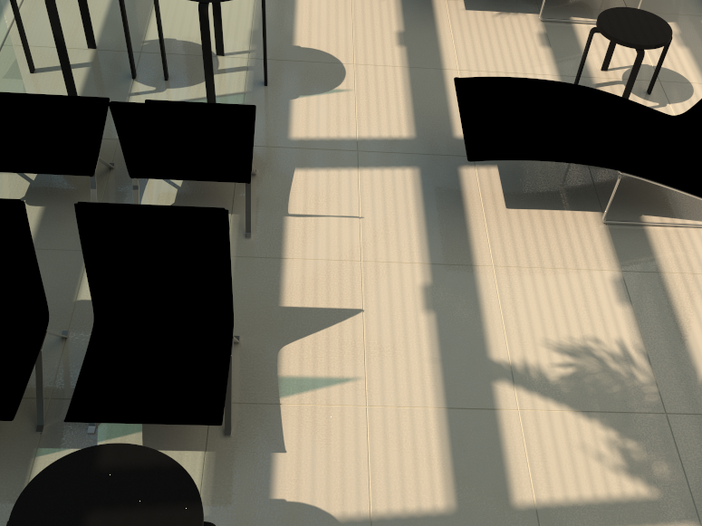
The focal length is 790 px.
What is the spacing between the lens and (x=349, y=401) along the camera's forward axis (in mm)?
4152

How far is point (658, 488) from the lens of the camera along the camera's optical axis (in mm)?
3851

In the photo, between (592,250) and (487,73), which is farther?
(487,73)

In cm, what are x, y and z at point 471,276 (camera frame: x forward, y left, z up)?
(494, -74, -9)

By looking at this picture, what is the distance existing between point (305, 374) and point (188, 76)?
9.95 feet

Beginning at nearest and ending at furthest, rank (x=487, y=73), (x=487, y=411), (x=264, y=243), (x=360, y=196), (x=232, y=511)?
1. (x=232, y=511)
2. (x=487, y=411)
3. (x=264, y=243)
4. (x=360, y=196)
5. (x=487, y=73)

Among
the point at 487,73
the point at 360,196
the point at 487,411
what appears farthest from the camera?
the point at 487,73

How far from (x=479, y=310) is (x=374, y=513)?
156 cm

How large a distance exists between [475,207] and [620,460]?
6.85 feet

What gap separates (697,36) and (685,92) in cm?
97

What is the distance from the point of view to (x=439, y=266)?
16.4 ft

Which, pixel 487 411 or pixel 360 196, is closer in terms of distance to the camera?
pixel 487 411

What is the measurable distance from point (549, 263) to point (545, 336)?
65 centimetres

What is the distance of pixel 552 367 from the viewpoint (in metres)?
4.43

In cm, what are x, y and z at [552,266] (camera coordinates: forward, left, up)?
(506, -127, -3)

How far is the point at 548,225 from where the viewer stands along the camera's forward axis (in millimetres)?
5356

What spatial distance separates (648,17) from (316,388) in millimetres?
4079

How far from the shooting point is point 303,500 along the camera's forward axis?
12.1ft

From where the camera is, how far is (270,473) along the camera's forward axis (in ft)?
12.4

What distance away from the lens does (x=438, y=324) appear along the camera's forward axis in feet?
15.2

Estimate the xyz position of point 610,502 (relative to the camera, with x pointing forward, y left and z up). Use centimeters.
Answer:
(377, -130, -117)

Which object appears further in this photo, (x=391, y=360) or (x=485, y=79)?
(x=485, y=79)

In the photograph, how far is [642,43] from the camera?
6.12m
